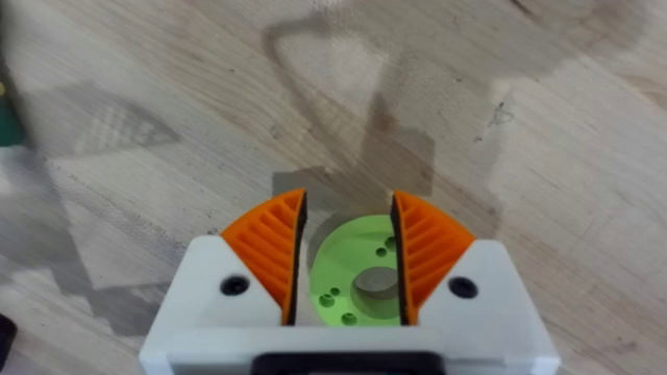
(1) Under 50 cm from the camera, the disc located at x=353, y=281?
Solution: Yep
(2) What's the distance to the point at x=535, y=129 from the camera position in cm? Round it.
Solution: 21 cm
(3) What's the distance to the point at x=360, y=309 from the camera position in cm? Round it.
Solution: 24 cm
(4) The point at x=461, y=164 is how far from the camera in cm? Round it.
Solution: 22 cm
